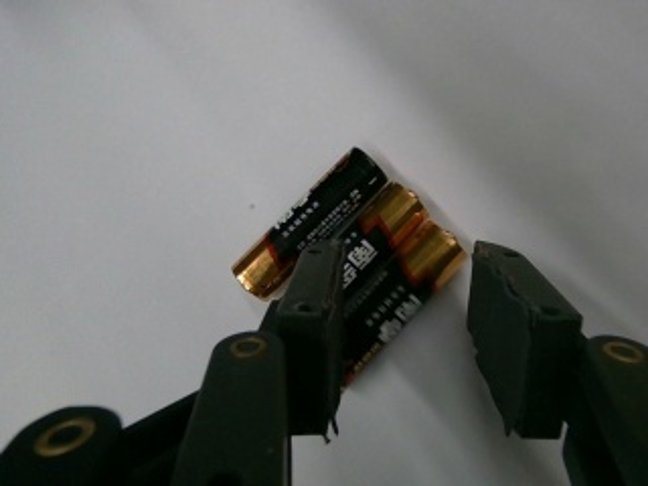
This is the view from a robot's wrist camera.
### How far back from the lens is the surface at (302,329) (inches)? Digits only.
2.8

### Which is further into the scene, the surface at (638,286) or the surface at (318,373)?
surface at (638,286)

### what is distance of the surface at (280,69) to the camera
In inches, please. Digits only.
5.8

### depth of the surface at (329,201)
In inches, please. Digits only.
4.7

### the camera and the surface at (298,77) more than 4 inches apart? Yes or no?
yes

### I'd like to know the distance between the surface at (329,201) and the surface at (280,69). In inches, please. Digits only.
2.2

